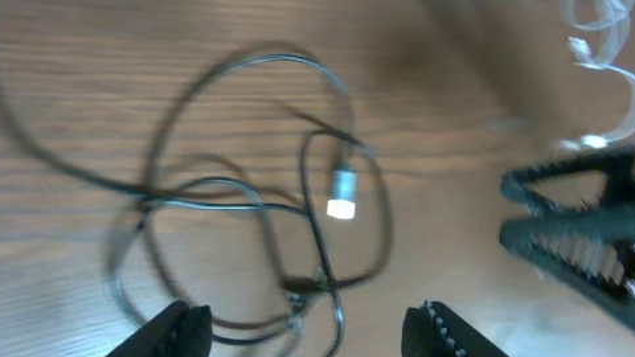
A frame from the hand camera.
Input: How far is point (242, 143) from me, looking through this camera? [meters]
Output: 0.323 meters.
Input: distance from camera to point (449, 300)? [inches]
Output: 17.3 inches.
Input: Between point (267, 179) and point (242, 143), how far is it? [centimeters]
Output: 3.4 centimeters.
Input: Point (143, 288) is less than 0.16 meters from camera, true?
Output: No.
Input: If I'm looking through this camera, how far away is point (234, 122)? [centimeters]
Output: 31.9 centimeters.
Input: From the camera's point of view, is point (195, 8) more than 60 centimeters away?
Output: No.
